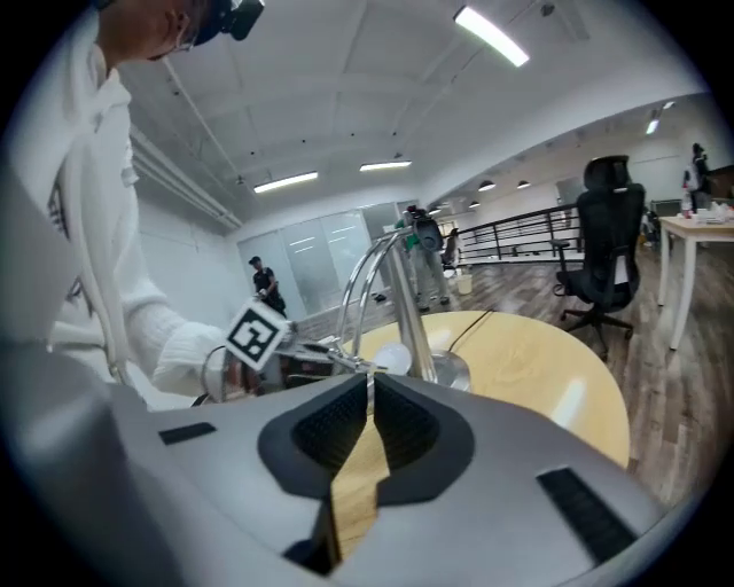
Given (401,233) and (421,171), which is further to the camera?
(421,171)

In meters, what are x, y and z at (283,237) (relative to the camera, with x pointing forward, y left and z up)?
(3.971, 2.130, 1.283)

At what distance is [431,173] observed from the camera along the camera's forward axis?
4286 millimetres

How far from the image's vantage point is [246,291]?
3745mm

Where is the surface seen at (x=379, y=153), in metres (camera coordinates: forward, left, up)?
(3.832, -0.254, 3.558)

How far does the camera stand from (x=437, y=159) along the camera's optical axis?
12.706 ft

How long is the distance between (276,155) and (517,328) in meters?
4.466

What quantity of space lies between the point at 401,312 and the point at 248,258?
15.498 feet

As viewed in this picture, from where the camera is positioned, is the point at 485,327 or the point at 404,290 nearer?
the point at 404,290

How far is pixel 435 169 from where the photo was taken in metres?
4.101

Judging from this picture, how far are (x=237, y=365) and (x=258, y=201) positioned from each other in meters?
4.783

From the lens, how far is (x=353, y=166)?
418.8 centimetres

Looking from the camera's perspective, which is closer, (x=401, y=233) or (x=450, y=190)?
(x=401, y=233)

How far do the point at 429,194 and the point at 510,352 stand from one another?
5.630m

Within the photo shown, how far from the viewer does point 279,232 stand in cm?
392.1

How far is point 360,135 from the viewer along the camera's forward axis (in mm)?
3113

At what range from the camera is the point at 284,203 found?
3873mm

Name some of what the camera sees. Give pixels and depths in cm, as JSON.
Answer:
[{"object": "post", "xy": [410, 308], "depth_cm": 23.2}]
